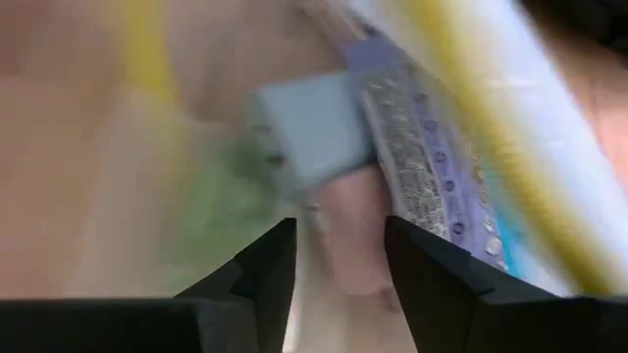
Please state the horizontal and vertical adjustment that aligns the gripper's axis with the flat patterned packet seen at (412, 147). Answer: 1.0 inches right and 1.0 inches up
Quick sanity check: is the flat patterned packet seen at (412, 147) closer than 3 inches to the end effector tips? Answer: yes
